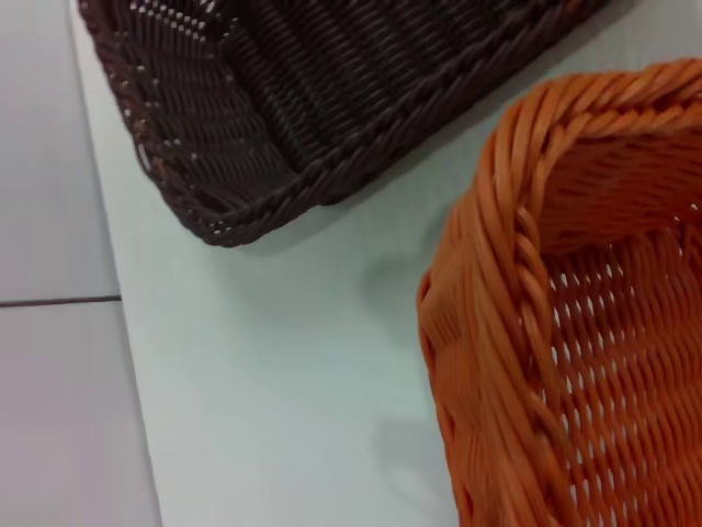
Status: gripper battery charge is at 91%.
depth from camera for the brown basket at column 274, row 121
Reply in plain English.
The camera is 41.3 centimeters from the brown basket at column 274, row 121.
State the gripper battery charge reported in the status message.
91%
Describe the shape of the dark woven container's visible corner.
Rounded corner
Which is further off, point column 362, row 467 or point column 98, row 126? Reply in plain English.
point column 98, row 126
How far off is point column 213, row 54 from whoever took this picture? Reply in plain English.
Looks like 43.5 centimeters.
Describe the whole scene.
Two woven baskets, one dark brown and one orange, sit on a smooth white surface. The brown one is at the top and the orange one is on the right, and both are cut off by the photo's edges. Pale panels with a dark seam between them are visible on the left.
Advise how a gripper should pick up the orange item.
Grip its braided rim firmly
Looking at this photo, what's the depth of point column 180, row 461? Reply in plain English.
It's about 46.5 centimeters away.
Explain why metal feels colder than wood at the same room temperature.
Metal conducts heat away from your skin faster than wood does.
